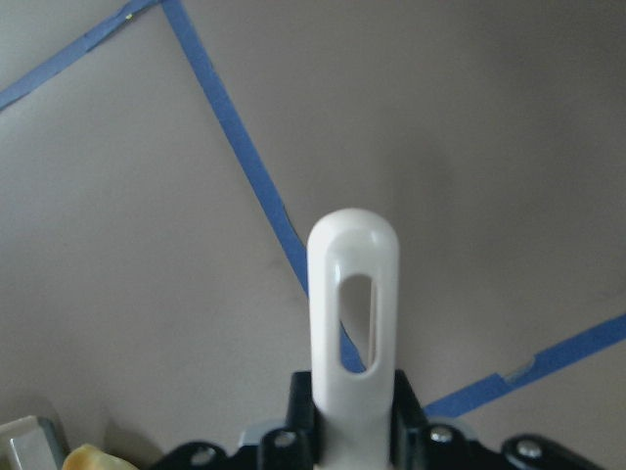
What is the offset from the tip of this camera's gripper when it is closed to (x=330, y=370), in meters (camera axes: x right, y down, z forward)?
(-0.008, -0.018, -0.026)

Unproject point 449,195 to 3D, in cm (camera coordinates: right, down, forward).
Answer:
(6.0, -1.8, 20.1)

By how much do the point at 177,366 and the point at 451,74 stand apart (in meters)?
0.19

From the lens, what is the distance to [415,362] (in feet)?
0.66

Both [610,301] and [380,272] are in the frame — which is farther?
[610,301]

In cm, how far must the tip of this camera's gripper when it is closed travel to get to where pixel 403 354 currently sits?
5.1

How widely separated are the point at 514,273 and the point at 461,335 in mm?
35

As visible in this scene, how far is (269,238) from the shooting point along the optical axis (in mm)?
215

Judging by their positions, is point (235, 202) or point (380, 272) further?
point (235, 202)

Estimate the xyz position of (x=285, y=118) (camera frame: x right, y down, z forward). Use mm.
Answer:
(-14, -56, 215)

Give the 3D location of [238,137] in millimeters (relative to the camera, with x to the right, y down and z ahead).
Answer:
(-37, -48, 219)

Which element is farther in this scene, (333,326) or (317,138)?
(317,138)

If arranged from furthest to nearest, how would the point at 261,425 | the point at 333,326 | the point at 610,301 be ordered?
the point at 261,425 → the point at 610,301 → the point at 333,326

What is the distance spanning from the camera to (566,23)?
194mm

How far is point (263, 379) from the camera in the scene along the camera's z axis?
21.5cm

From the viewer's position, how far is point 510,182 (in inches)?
7.75

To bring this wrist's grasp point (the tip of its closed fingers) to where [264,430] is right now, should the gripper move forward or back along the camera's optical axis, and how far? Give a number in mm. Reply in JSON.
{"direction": "back", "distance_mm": 42}

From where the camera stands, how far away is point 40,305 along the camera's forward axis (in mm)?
238

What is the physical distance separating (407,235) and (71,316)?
175 millimetres

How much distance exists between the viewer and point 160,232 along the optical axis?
226mm

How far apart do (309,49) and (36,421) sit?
235mm

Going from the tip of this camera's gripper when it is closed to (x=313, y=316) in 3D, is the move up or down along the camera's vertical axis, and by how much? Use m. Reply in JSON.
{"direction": "up", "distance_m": 0.034}

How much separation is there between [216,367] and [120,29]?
17.8 centimetres

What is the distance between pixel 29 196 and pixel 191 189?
92mm

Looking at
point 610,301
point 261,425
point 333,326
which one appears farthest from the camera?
point 261,425

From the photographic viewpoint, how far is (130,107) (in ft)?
0.76

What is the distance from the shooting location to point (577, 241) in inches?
7.54
